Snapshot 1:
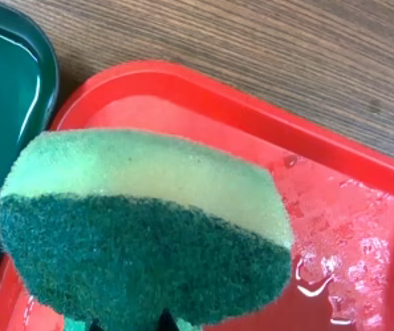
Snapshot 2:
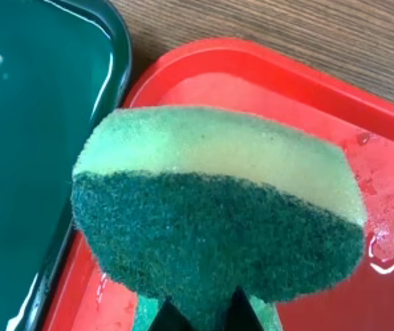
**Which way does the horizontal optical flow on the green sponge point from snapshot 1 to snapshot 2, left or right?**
right

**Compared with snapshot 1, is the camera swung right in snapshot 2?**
no

